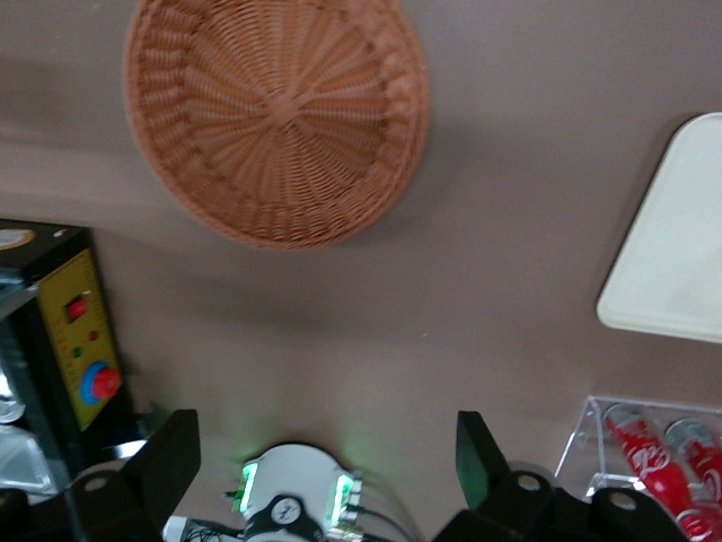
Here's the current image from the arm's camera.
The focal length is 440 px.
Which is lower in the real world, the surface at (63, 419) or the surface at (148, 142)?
It's the surface at (148, 142).
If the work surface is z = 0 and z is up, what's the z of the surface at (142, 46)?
Its height is 5.2 cm.
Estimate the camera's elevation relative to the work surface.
It's 49.4 cm up.
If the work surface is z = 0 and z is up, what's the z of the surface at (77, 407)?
It's 10.9 cm up.
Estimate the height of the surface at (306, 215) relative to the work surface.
It's 1.9 cm up.
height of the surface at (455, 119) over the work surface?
Its height is 0.0 cm.
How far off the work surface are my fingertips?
I'd estimate 37.6 cm.
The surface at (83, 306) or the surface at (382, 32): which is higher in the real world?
The surface at (83, 306) is higher.
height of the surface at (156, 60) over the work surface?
It's 3.8 cm up.
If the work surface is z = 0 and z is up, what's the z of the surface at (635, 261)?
It's 0.0 cm up.
